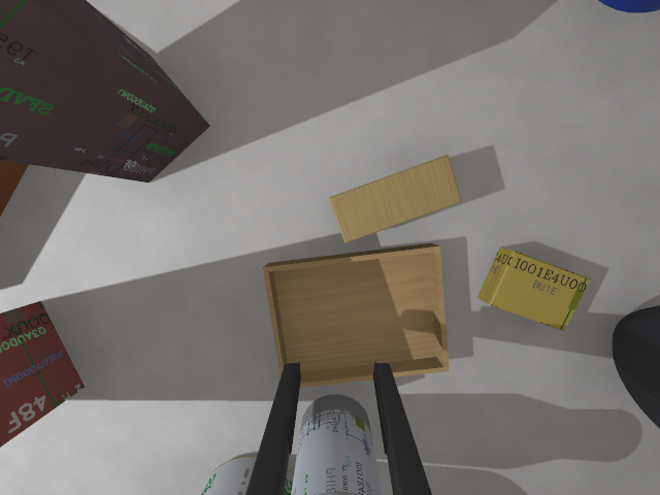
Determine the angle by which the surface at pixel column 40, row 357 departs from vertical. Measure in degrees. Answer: about 0°
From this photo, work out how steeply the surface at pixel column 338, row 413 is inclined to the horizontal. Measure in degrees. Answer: about 89°
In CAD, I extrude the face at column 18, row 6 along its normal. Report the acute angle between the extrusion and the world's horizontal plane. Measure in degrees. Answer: about 0°
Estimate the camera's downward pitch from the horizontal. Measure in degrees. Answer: about 82°
